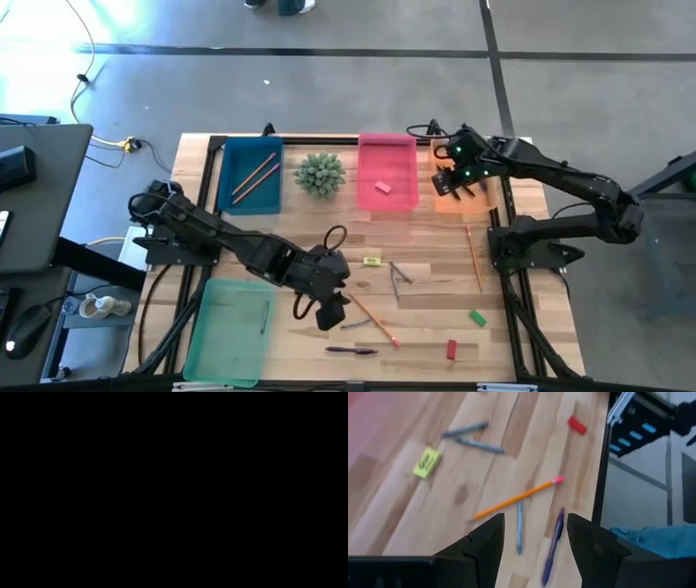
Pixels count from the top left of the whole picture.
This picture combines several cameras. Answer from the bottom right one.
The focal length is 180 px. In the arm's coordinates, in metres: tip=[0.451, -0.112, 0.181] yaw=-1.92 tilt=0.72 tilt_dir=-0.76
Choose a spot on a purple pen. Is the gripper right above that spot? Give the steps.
Purple pen: at (554, 541)
Going straight down, the gripper lands at: (491, 536)
Offset right in the picture ≈ 0.112 m
Offset up in the picture ≈ -0.008 m
Picture right, in the arm's axes = (cos(yaw), sin(yaw)) = (cos(-1.92), sin(-1.92)) = (-0.342, -0.940)
Picture up, in the arm's axes = (-sin(yaw), cos(yaw)) = (0.940, -0.342)
Move = offset right * picture right + offset up * picture up = 0.112 * (-0.342, -0.940) + (-0.008) * (0.940, -0.342) = (-0.046, -0.103) m
Goal = tip + move = (0.451, -0.112) + (-0.046, -0.103) = (0.405, -0.215) m
Length of the move = sqrt((-0.046)^2 + (-0.103)^2) = 0.113 m
Lined up (within 0.02 m)? 0.113 >= 0.02, so no
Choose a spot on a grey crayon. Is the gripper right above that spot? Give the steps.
Grey crayon: at (519, 528)
Going straight down, the gripper lands at: (491, 536)
Offset right in the picture ≈ 0.046 m
Offset up in the picture ≈ 0.014 m
Picture right, in the arm's axes = (cos(yaw), sin(yaw)) = (cos(-1.92), sin(-1.92)) = (-0.342, -0.940)
Picture up, in the arm's axes = (-sin(yaw), cos(yaw)) = (0.940, -0.342)
Move = offset right * picture right + offset up * picture up = 0.046 * (-0.342, -0.940) + 0.014 * (0.940, -0.342) = (-0.003, -0.048) m
Goal = tip + move = (0.451, -0.112) + (-0.003, -0.048) = (0.448, -0.160) m
Length of the move = sqrt((-0.003)^2 + (-0.048)^2) = 0.048 m
Lined up (within 0.02 m)? 0.048 >= 0.02, so no
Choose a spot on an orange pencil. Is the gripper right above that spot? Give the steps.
Orange pencil: at (517, 499)
Going straight down, the gripper lands at: (491, 536)
Offset right in the picture ≈ 0.042 m
Offset up in the picture ≈ 0.064 m
Picture right, in the arm's axes = (cos(yaw), sin(yaw)) = (cos(-1.92), sin(-1.92)) = (-0.342, -0.940)
Picture up, in the arm's axes = (-sin(yaw), cos(yaw)) = (0.940, -0.342)
Move = offset right * picture right + offset up * picture up = 0.042 * (-0.342, -0.940) + 0.064 * (0.940, -0.342) = (0.046, -0.061) m
Goal = tip + move = (0.451, -0.112) + (0.046, -0.061) = (0.497, -0.173) m
Length of the move = sqrt(0.046^2 + (-0.061)^2) = 0.076 m
Lined up (within 0.02 m)? 0.076 >= 0.02, so no
